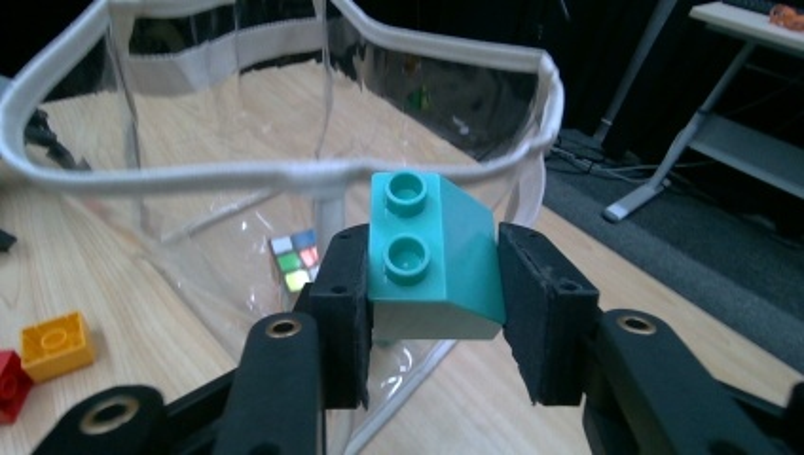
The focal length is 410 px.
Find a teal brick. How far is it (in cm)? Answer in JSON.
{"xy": [431, 260], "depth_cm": 8.6}
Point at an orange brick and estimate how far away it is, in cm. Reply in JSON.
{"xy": [57, 345], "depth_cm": 26.1}
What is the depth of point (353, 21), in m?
0.270
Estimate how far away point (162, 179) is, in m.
0.130
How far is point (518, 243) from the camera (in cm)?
9.0
